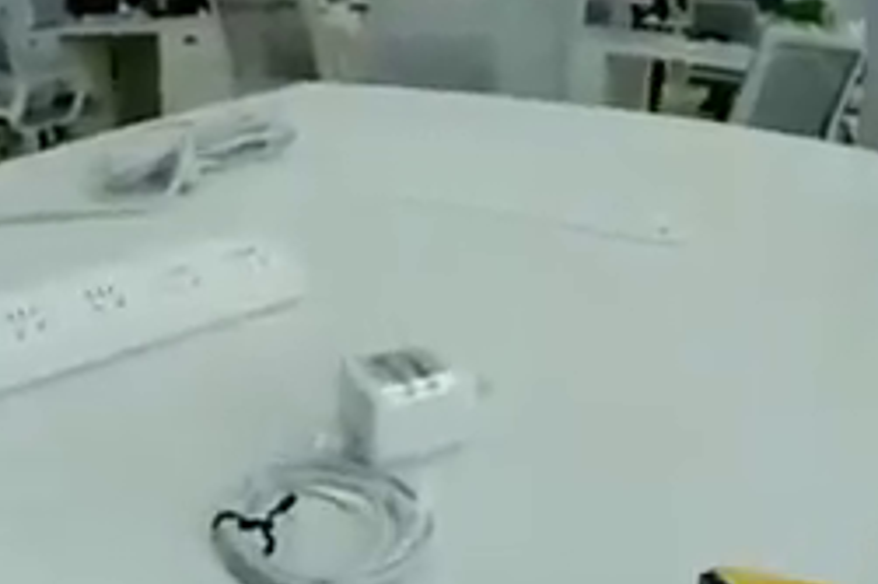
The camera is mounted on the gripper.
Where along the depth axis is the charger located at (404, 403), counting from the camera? Estimated at 28 cm.
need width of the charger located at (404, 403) I'd put it at 5 cm.
